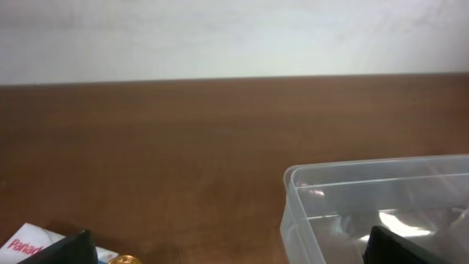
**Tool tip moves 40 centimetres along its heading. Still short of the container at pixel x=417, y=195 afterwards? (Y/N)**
N

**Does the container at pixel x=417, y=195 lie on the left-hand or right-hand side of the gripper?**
Right!

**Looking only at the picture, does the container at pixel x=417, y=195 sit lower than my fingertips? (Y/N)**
N

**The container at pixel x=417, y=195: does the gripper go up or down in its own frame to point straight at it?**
Down

